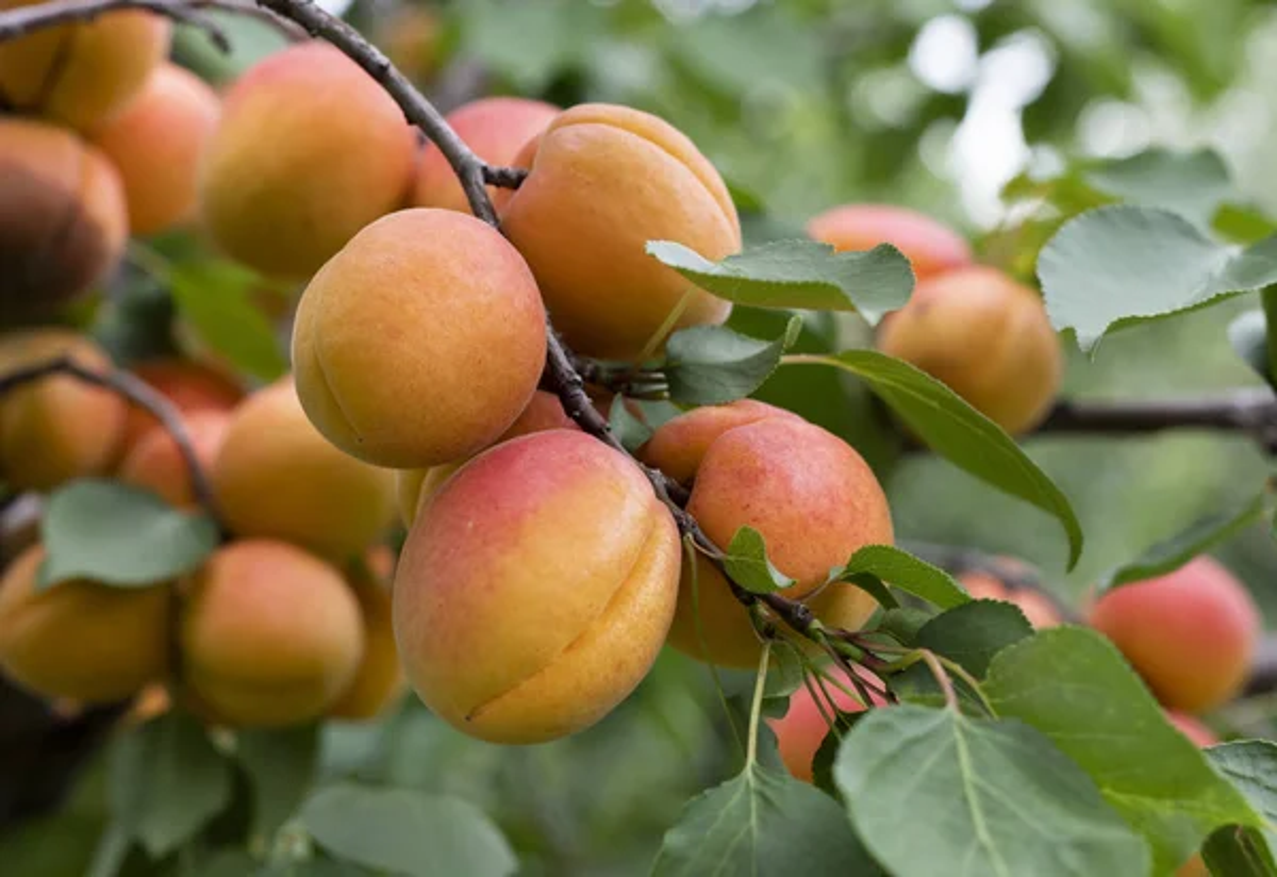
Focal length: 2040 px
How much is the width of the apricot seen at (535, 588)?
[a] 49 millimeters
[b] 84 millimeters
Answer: a
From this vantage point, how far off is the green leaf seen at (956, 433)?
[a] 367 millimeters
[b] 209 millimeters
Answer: a
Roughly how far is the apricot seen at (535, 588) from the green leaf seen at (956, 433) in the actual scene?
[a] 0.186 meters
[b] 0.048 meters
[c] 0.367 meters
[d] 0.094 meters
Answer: d
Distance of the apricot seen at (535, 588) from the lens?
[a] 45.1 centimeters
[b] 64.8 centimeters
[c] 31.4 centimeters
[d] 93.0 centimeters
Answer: c
